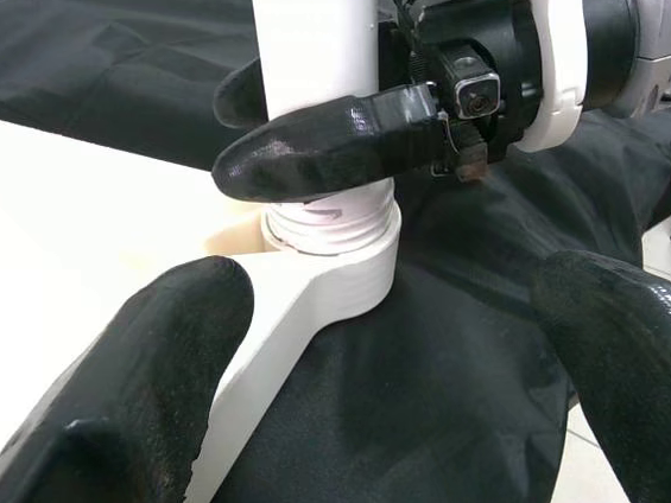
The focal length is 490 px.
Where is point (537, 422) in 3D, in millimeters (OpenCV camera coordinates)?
(76, 64, 177)

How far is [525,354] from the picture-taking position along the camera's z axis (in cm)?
19.6

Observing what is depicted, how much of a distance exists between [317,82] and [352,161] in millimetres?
29

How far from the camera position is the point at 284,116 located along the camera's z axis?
0.139m

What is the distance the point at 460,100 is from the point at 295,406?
119 mm

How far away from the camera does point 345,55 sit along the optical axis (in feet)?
0.450

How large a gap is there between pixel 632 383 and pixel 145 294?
7.5cm

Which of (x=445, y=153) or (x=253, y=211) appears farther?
(x=253, y=211)

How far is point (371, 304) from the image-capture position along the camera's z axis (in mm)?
197

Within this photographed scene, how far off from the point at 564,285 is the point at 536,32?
0.079 metres

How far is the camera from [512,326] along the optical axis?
0.673ft

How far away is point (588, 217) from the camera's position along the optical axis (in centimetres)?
24.8

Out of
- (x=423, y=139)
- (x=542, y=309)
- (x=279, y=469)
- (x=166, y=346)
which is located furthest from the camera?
(x=279, y=469)

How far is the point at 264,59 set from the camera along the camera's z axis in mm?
145

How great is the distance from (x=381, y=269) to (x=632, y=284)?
0.120 m

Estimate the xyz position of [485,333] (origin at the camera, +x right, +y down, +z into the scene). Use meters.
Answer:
(0.064, 0.035, 0.203)

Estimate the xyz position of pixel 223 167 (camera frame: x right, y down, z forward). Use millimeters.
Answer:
(-35, -26, 150)

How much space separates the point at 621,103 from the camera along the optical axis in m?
0.150

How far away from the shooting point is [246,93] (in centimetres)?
19.5

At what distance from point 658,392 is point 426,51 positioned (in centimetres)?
10.4

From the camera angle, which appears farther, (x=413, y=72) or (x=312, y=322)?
(x=312, y=322)

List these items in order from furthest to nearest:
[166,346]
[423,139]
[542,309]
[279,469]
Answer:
[279,469], [423,139], [542,309], [166,346]

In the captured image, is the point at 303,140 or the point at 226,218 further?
the point at 226,218
